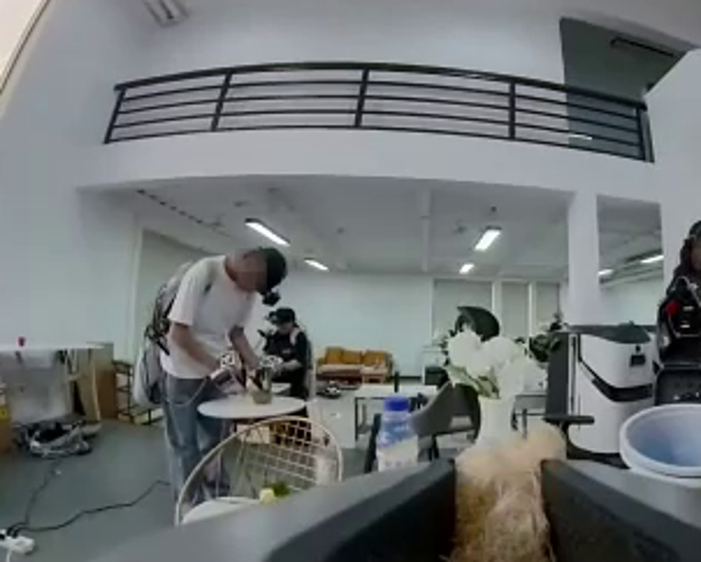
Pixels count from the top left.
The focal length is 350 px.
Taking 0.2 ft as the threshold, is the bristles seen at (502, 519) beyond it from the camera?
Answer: yep
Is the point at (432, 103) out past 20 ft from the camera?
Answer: nope
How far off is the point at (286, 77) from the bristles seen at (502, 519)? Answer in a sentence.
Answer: Going straight from the bristles seen at (502, 519) to the point at (286, 77) covers 13.8 ft.
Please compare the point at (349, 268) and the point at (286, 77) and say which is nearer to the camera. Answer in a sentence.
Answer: Between the point at (349, 268) and the point at (286, 77), the one closer to the camera is the point at (286, 77).
